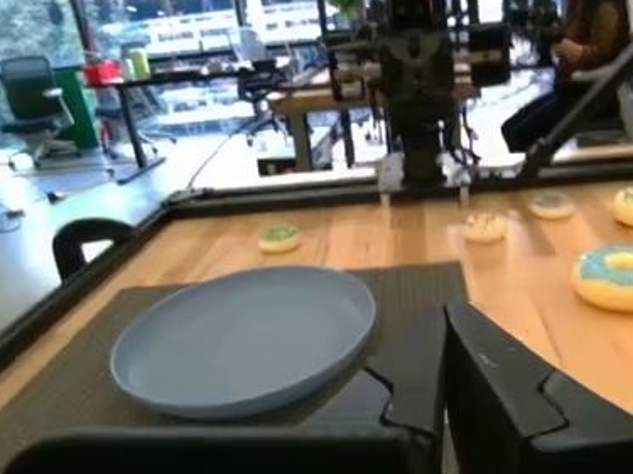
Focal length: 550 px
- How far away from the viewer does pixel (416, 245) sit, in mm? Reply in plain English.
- The depth of pixel (416, 245) is 599 mm.
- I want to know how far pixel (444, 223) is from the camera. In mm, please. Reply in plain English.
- Pixel (444, 223) sits 646 mm from the camera.
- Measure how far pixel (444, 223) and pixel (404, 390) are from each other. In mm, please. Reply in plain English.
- As the crow flies, pixel (444, 223) to pixel (404, 390) is 597 mm.
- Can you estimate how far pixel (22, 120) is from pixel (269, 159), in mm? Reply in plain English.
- The direct distance between pixel (269, 159) and pixel (22, 120) works out to 2600 mm.
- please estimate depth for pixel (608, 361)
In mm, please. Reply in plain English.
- The z-distance from the camera to pixel (608, 361) is 359 mm.
